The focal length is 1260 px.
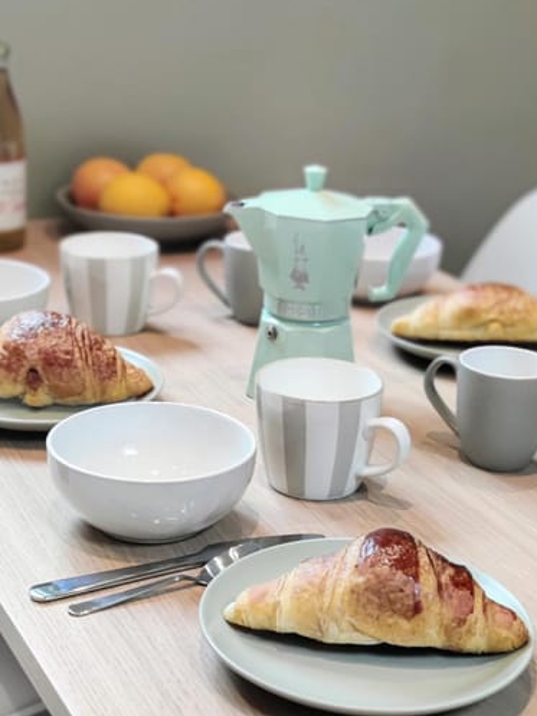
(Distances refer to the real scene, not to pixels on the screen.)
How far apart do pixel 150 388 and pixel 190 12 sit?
95 cm

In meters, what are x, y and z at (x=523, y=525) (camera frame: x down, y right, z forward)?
(0.14, 0.21, 1.03)

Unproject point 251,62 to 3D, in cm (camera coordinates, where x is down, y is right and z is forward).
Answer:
(-48, -3, 204)

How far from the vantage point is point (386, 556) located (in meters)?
0.81

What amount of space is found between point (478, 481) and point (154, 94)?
1083mm

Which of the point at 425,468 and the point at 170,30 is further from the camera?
the point at 170,30

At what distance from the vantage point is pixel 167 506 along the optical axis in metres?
0.92

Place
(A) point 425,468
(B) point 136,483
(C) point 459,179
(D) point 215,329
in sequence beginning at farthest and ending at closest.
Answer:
(C) point 459,179, (D) point 215,329, (A) point 425,468, (B) point 136,483

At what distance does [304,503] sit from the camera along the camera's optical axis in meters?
1.05

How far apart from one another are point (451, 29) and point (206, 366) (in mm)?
1092

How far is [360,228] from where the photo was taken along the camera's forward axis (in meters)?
1.20

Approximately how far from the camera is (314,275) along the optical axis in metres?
1.21

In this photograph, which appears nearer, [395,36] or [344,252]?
[344,252]

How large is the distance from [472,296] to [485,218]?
1049 mm

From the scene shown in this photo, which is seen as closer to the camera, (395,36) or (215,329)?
(215,329)

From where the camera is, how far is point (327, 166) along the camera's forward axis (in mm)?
2186

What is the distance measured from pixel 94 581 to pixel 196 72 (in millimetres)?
1259

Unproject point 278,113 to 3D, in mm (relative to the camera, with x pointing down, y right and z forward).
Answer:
(-407, 17, 2091)

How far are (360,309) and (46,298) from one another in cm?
42

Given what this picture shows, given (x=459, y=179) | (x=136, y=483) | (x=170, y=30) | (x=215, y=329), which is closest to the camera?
(x=136, y=483)

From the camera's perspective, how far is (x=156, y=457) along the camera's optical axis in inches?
42.5

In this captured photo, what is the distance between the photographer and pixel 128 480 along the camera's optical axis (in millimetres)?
917

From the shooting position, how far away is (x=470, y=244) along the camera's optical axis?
7.88ft
